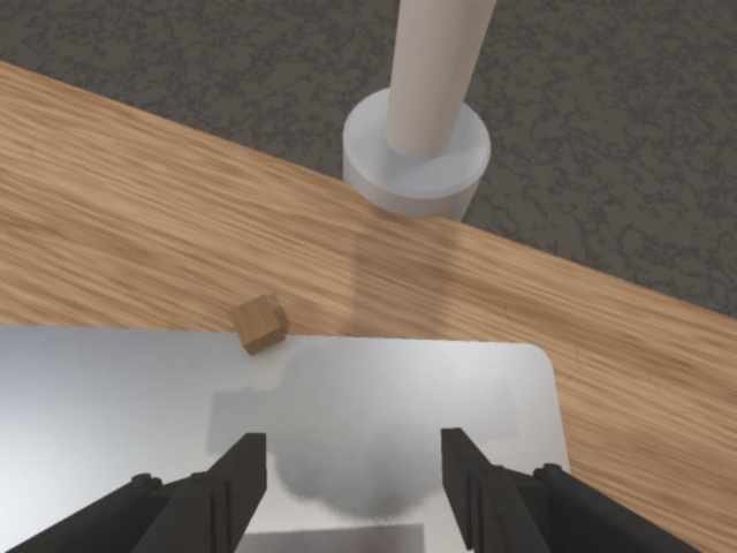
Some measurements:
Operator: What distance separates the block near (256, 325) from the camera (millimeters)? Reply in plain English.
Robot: Roughly 196 millimetres from the viewpoint.
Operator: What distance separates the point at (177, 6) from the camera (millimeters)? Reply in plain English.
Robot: Roughly 1529 millimetres from the viewpoint.
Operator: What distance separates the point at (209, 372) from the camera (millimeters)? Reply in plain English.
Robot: Roughly 204 millimetres from the viewpoint.
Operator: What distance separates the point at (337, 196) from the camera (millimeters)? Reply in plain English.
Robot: Roughly 254 millimetres from the viewpoint.
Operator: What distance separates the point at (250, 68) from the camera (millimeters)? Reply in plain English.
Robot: Roughly 1410 millimetres from the viewpoint.
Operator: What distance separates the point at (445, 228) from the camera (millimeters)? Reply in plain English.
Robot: Roughly 249 millimetres from the viewpoint.
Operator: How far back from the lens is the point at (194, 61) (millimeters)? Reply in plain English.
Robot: Its depth is about 1410 millimetres.
